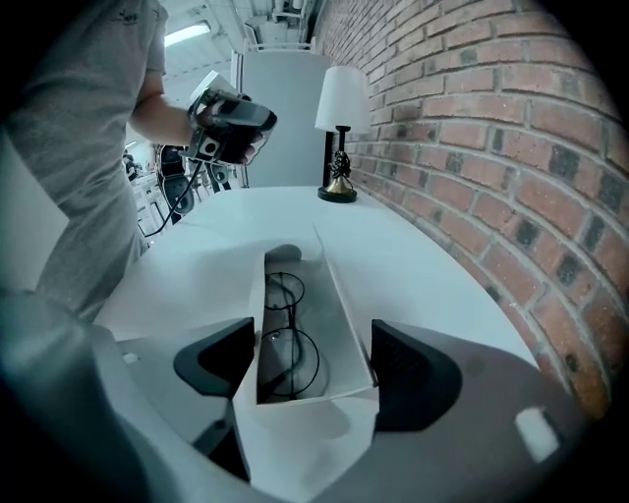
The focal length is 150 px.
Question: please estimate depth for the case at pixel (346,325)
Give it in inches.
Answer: roughly 5.4 inches

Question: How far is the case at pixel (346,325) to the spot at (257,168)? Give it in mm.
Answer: roughly 951 millimetres

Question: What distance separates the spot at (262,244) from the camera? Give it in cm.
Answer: roughly 24.5 centimetres

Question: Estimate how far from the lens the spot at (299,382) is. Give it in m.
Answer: roughly 0.095 metres

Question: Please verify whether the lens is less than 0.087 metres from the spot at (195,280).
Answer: no

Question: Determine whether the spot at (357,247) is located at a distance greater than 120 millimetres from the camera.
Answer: yes

